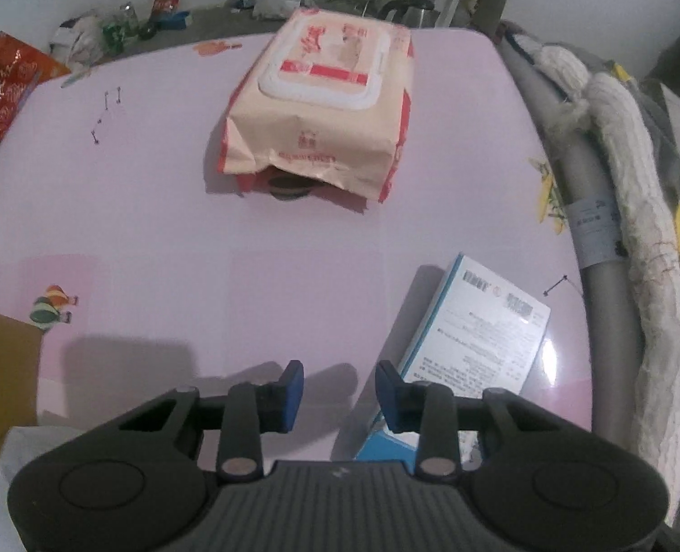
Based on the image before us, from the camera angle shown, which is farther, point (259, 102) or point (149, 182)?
point (149, 182)

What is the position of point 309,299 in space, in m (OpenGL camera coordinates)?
(-0.017, -0.013, -0.191)

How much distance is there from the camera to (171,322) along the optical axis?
0.180 metres

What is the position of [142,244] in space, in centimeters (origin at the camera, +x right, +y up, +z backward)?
(-13.0, 2.2, -19.5)

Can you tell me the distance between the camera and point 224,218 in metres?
0.204

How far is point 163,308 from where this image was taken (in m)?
0.182

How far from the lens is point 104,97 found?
0.800ft

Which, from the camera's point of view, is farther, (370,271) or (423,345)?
(370,271)

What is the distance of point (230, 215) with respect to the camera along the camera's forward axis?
20.5 cm

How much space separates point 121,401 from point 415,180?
236mm

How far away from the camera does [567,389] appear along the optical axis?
181 mm

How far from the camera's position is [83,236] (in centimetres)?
19.4

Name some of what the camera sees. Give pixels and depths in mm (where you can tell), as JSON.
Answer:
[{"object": "pink table", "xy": [156, 235], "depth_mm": 198}, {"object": "rolled cream towel", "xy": [626, 176]}, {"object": "red bag", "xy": [7, 86]}, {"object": "grey rail", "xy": [580, 172], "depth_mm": 226}, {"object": "cardboard box", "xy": [2, 366]}]

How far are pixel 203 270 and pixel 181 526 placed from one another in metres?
0.169

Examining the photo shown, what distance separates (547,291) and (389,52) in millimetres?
204

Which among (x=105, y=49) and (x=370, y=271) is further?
(x=105, y=49)

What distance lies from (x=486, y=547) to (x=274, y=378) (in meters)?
0.152

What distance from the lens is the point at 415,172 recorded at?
0.731 feet
